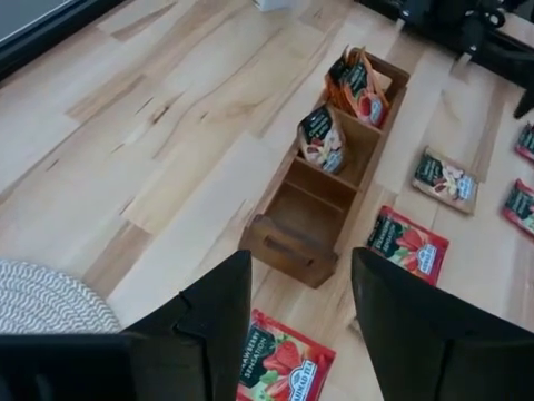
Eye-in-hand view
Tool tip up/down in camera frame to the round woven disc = down
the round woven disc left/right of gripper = left
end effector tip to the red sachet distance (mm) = 199
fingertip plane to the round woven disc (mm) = 124
